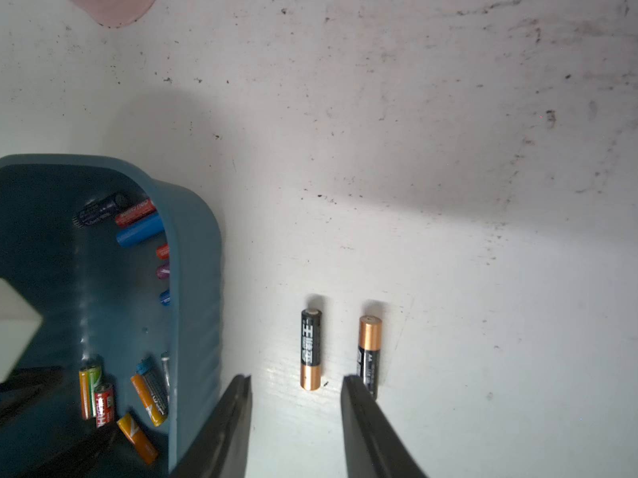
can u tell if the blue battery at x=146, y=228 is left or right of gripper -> left
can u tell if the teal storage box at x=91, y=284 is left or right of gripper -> left
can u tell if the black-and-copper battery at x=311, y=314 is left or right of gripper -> right
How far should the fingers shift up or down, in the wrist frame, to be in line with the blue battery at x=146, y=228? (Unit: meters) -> 0.006 up
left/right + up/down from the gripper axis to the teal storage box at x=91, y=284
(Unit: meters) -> 0.173 left, then 0.049 down
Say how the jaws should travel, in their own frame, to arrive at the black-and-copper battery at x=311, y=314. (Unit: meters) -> 0.013 right, then 0.031 down, then 0.073 forward
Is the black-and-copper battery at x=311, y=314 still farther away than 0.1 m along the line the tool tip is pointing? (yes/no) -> No
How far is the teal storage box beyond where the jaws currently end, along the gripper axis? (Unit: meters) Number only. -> 0.127
